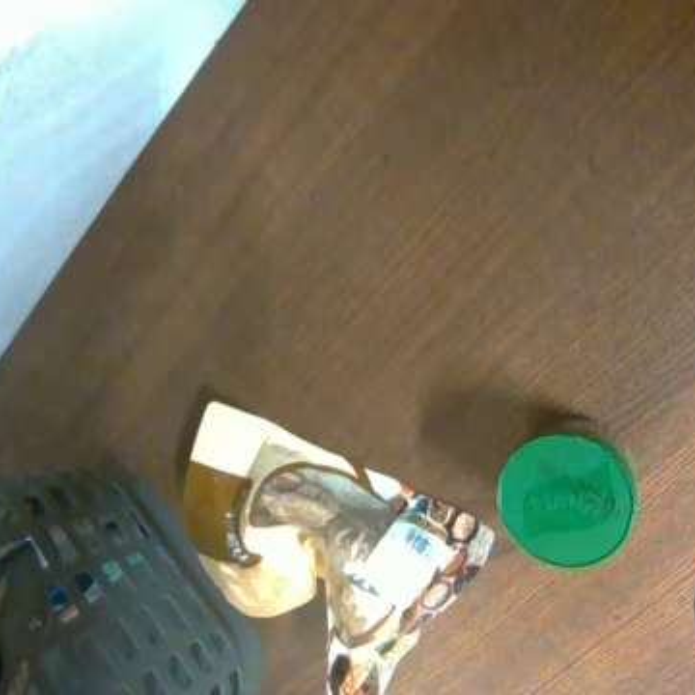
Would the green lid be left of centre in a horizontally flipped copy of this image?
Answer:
yes
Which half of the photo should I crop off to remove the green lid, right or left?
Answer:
right
